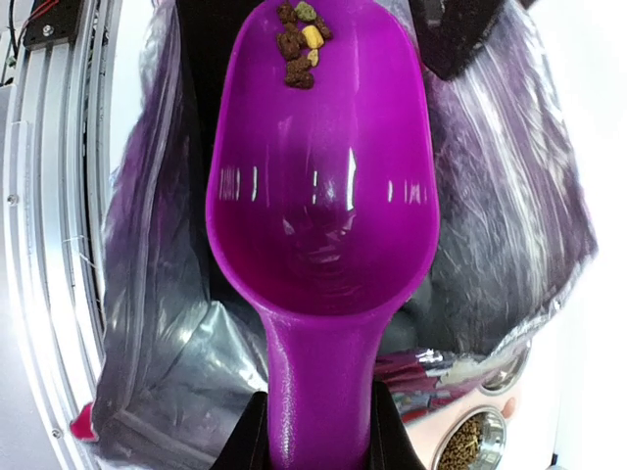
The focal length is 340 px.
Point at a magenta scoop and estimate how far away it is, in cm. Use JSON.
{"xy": [323, 215], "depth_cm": 11.3}
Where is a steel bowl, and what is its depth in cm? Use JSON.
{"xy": [500, 384], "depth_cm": 37.7}
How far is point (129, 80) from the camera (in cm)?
30.8
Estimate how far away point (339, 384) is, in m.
0.065
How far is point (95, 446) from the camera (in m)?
0.079
